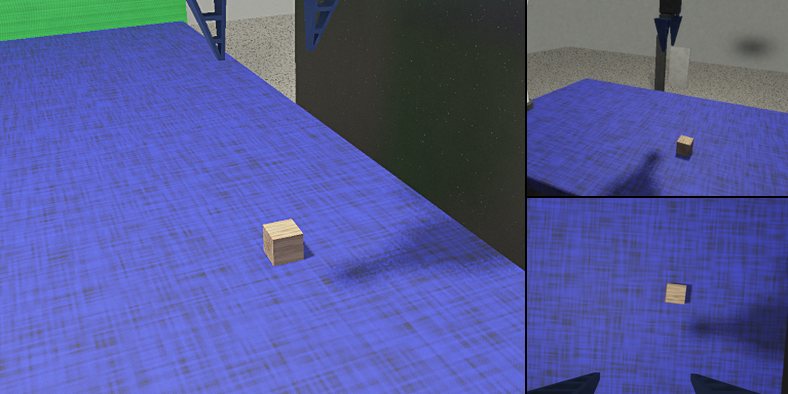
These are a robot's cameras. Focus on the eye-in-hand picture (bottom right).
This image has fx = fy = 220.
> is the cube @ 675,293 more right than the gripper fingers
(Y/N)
Y
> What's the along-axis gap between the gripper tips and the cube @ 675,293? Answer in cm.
18.5 cm
